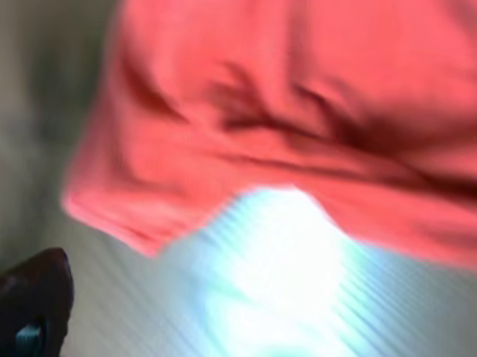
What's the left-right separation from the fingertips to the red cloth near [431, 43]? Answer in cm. right 8.2 cm
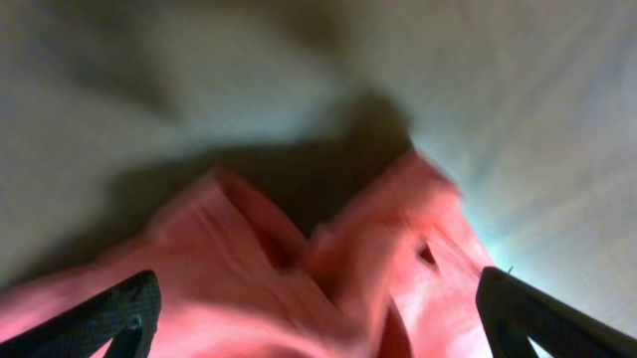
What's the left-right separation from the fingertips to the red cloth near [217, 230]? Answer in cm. left 4.4 cm
